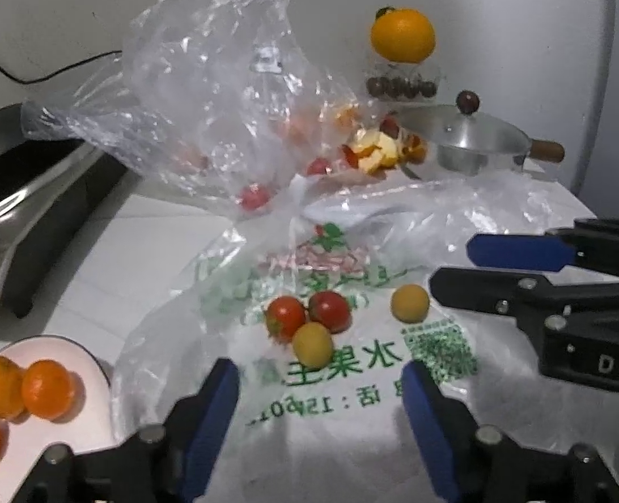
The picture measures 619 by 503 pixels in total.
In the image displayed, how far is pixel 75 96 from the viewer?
36.4 cm

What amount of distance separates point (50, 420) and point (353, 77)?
628mm

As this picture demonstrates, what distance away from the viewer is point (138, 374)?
14.9cm

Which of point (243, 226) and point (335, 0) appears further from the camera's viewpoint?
point (335, 0)

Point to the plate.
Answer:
(46, 439)

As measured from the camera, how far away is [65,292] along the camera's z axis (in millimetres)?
273

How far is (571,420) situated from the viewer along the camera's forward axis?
0.491 feet

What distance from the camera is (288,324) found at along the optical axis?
0.681 ft

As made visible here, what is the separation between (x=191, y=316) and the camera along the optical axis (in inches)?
7.85

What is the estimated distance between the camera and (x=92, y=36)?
44.8 centimetres

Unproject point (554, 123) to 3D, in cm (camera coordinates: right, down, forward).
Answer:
(55.8, -31.0, 61.9)

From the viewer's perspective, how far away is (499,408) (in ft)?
0.55

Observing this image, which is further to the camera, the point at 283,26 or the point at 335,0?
the point at 335,0

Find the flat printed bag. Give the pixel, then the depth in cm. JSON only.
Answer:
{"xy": [320, 425], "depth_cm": 17.4}

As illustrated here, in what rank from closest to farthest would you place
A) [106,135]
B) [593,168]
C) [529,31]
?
1. [106,135]
2. [593,168]
3. [529,31]

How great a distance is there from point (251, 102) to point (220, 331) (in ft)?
0.72

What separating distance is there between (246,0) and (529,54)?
0.59 m

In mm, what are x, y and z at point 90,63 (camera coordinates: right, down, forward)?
(-392, -348, 466)

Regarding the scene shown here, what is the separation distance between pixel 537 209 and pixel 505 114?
562mm
